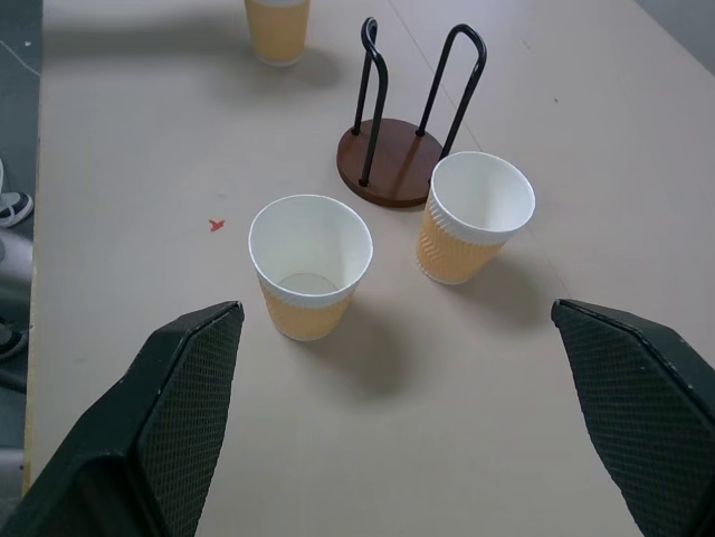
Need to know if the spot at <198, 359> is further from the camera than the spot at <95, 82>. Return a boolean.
false
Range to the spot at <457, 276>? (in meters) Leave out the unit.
0.344
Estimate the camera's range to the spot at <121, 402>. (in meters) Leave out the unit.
0.064
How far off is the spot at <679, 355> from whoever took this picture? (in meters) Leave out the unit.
0.070
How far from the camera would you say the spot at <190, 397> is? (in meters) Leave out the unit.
0.073
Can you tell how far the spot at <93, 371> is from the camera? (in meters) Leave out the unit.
0.286
